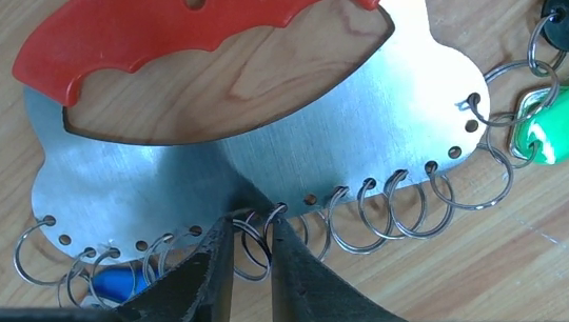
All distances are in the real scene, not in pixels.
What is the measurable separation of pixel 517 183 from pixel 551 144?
18mm

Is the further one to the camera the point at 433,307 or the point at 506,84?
the point at 433,307

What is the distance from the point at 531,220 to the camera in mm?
163

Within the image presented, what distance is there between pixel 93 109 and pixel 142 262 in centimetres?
5.6

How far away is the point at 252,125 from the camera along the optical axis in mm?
146

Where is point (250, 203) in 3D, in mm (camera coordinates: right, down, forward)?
(-12, 14, 153)

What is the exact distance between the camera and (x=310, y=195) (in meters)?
0.15

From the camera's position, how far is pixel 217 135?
0.15m

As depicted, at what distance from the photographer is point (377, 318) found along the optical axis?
75 millimetres

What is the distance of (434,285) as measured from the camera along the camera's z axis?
6.74 inches

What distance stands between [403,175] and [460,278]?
5.1 centimetres

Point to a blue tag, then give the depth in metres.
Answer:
(119, 281), 0.161 metres

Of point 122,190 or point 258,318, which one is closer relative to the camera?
point 122,190

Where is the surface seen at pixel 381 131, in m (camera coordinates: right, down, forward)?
(0.031, -0.009, 0.147)

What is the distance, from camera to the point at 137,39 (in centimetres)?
13.1

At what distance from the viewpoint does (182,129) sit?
5.72 inches

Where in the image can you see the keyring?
(309, 148)

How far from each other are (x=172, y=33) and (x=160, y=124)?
3.0 centimetres

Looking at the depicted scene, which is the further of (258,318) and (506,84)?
(258,318)
